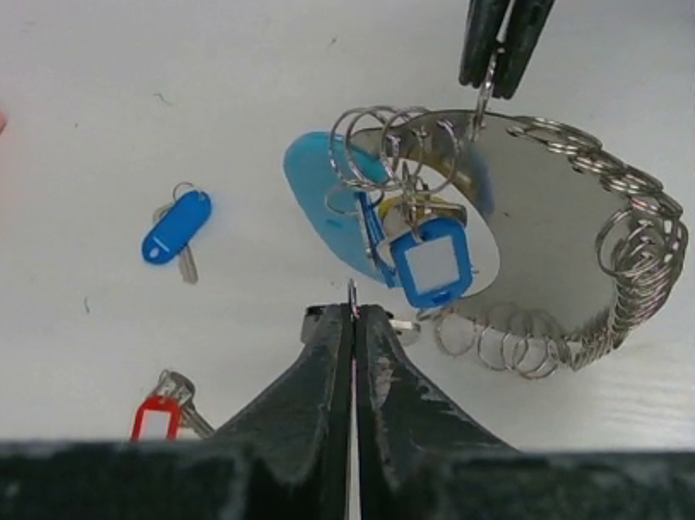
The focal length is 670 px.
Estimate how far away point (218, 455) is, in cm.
3.4
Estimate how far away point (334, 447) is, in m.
0.07
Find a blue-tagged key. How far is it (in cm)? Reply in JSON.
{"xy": [177, 224], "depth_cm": 36.2}
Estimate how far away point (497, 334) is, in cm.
30.8
